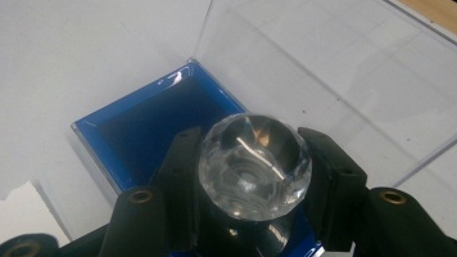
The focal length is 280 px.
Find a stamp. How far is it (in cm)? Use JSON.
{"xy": [253, 158], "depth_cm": 8.6}
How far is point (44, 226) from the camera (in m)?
0.14
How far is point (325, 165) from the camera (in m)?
0.08
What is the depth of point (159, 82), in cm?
17.5
